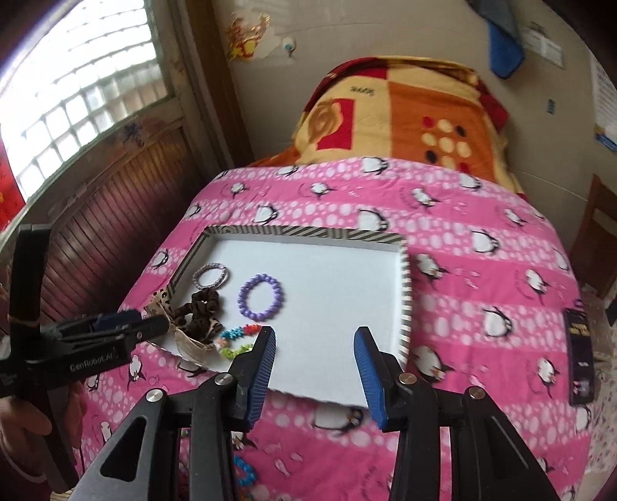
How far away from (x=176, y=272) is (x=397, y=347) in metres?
0.329

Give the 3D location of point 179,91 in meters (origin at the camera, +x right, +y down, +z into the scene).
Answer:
(-0.375, -0.519, 0.451)

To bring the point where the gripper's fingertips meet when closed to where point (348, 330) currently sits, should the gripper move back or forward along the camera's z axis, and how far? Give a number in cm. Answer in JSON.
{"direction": "forward", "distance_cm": 14.4}

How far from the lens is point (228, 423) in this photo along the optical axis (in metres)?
0.063

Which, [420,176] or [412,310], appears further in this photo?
[420,176]

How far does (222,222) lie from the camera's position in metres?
0.436

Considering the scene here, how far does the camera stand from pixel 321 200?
16.21 inches

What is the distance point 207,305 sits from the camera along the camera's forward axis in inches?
11.73

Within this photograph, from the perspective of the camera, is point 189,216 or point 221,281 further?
point 189,216

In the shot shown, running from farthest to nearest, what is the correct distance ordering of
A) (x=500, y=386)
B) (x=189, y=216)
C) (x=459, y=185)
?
(x=189, y=216), (x=459, y=185), (x=500, y=386)

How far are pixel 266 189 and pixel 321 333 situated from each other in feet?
1.108

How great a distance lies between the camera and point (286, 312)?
30.0cm

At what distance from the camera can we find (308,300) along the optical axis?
30.6 centimetres

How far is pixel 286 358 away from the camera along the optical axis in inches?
10.29

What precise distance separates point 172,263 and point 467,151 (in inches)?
25.22

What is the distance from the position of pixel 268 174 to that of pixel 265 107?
364 millimetres

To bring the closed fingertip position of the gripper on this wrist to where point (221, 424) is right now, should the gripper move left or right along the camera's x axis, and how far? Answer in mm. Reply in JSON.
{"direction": "left", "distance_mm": 27}

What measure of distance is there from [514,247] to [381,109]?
405 millimetres

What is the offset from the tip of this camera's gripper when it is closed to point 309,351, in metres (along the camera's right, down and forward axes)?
(-0.003, 0.054, 0.134)

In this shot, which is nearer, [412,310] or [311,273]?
[412,310]

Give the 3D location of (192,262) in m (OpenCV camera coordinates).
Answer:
(-0.198, -0.019, 0.363)

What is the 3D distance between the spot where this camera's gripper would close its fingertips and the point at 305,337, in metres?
0.152

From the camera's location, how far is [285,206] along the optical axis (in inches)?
16.88

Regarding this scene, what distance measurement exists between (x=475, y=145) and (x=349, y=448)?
0.594 m

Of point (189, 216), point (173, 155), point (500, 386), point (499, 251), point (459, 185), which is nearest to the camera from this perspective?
point (500, 386)

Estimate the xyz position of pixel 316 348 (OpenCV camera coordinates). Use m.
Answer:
(0.006, 0.087, 0.265)

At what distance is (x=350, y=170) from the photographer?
429 mm
